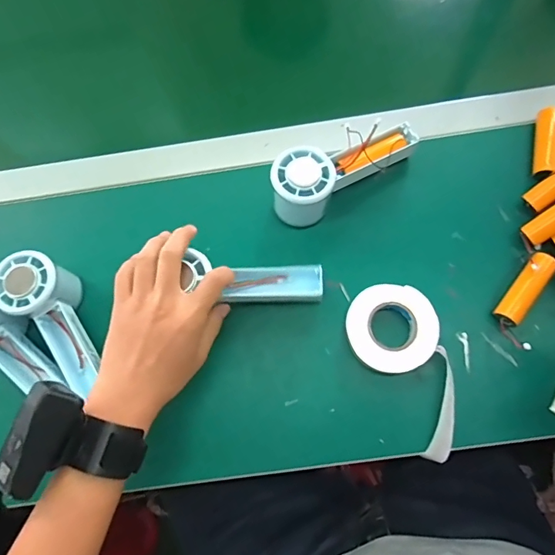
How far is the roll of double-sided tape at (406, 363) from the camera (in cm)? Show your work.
Endpoints: (353, 299), (451, 450)
Actual size ≈ 15.7 cm
Size in the image = √((451 − 353)² + (450 − 299)²) = 180 px
Focal length ≈ 440 px
Distance = focal length × actual size ÷ size in the image = 440 × 15.7 ÷ 180 = 38.4 cm
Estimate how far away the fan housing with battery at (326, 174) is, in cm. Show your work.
Endpoints: (278, 218), (406, 125)
Actual size ≈ 15.4 cm
Size in the image = √((406 − 278)² + (218 − 125)²) = 158 px
Distance = focal length × actual size ÷ size in the image = 440 × 15.4 ÷ 158 = 42.9 cm
